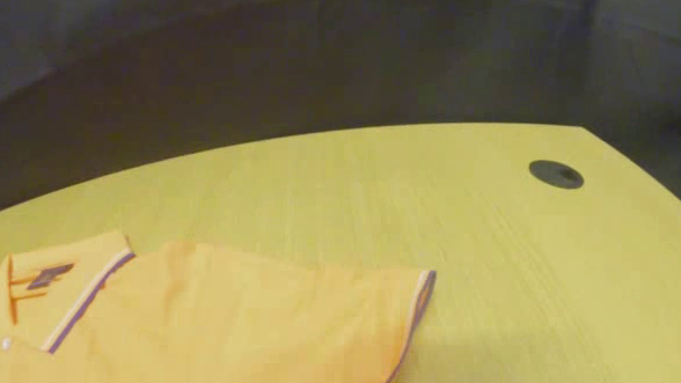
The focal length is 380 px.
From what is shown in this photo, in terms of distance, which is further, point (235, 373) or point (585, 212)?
point (585, 212)

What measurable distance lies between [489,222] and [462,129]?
0.206 meters

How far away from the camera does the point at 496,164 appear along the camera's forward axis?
32.5 cm

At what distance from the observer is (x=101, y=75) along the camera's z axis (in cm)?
37.1

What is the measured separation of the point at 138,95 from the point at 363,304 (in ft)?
1.272

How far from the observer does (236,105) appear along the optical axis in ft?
1.361

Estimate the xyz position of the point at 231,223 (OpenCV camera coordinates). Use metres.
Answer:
(-0.084, 0.025, 0.276)

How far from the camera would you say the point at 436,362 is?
0.148 m

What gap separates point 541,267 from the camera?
0.197 m

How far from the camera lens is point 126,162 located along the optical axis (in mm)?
432

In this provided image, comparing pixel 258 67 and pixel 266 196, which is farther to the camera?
pixel 258 67

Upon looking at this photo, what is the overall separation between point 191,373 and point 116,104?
389 mm

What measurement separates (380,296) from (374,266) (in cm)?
2.9

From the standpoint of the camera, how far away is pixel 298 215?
0.276 m

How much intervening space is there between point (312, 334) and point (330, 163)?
21.5 cm

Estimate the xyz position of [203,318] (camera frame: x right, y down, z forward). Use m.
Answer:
(-0.079, 0.078, 0.189)

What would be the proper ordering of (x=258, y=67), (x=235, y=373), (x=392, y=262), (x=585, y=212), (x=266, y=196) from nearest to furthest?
(x=235, y=373), (x=392, y=262), (x=585, y=212), (x=266, y=196), (x=258, y=67)

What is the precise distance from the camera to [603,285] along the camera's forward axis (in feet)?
0.576

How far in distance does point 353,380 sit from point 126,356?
13.1cm

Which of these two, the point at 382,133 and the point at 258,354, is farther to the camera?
the point at 382,133

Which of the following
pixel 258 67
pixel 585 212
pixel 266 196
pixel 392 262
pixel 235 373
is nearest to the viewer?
pixel 235 373

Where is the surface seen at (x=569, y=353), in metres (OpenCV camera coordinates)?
(0.113, 0.081, 0.140)

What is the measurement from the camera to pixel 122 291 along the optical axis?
0.696ft
